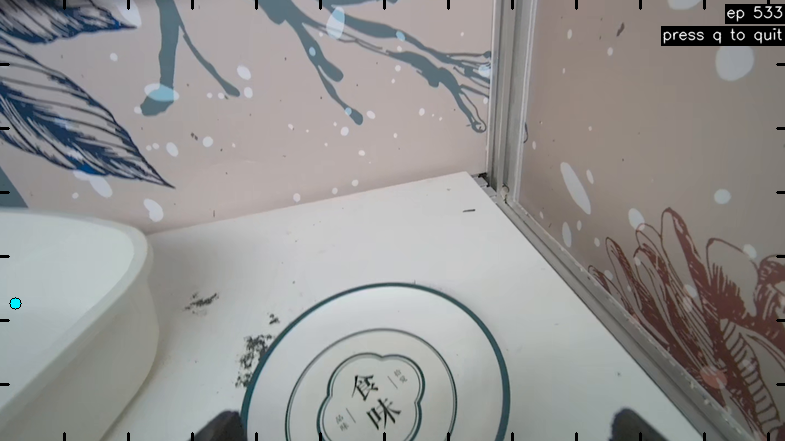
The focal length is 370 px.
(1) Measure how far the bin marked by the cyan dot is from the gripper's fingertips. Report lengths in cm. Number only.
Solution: 44.5
